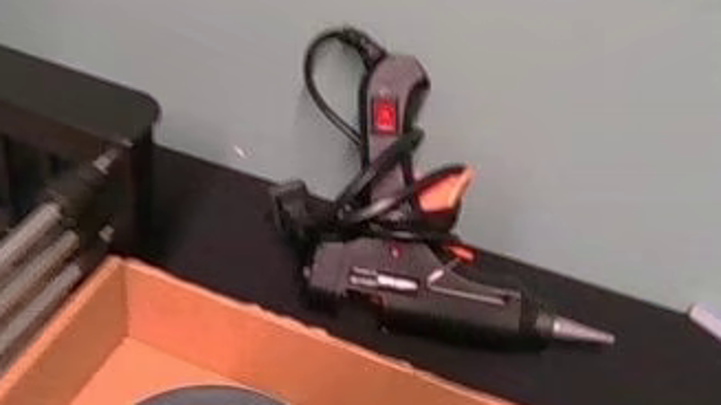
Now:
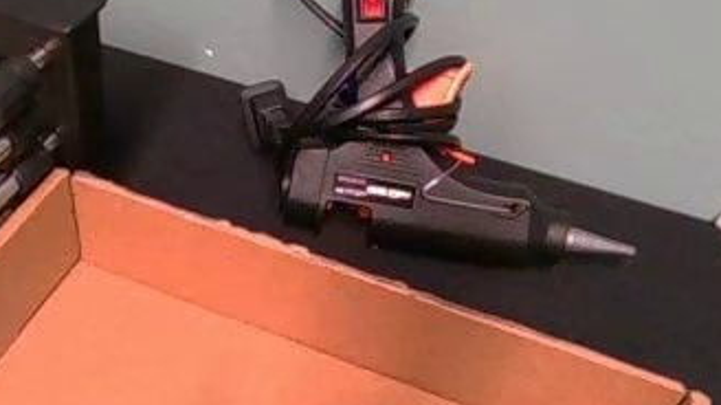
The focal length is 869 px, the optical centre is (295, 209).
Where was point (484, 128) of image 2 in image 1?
[483, 222]
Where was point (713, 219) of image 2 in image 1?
[686, 311]
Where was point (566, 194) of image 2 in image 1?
[553, 286]
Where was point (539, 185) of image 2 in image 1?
[530, 278]
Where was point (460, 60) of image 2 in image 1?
[461, 167]
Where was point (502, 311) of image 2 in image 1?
[496, 389]
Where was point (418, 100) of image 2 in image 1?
[424, 203]
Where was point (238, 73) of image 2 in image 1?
[265, 170]
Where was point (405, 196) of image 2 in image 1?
[411, 287]
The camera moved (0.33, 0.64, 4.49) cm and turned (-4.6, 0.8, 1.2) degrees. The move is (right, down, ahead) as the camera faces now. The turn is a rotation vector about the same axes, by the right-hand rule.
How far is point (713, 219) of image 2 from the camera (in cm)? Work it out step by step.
Same point in image 1: (686, 311)
Lens distortion: small
Corrected for the turn = (686, 311) rotated by (4.6, -0.8, -1.2) degrees = (671, 232)
Disparity in x = 671 - 713 = -42 px
Pixels from centre = 671 - 295 = 376 px
Depth = (focal length · move right - pixels from centre · move ahead) / disparity = (869 · 0.33 - 376 · 4.49) / (-42) = (286.77 - 1688.24) / (-42) = -1401.47 / (-42) = 33.4 cm
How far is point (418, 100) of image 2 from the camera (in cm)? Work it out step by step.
Same point in image 1: (424, 203)
Lens distortion: small
Corrected for the turn = (424, 203) rotated by (4.6, -0.8, -1.2) degrees = (411, 131)
Disparity in y = 131 - 100 = 31 px
Pixels from centre = 131 - 209 = -78 px
Depth = (focal length · move down - pixels from centre · move ahead) / disparity = (869 · 0.64 - (-78) · 4.49) / 31 = (556.16 - (-350.22)) / 31 = 906.38 / 31 = 29.2 cm
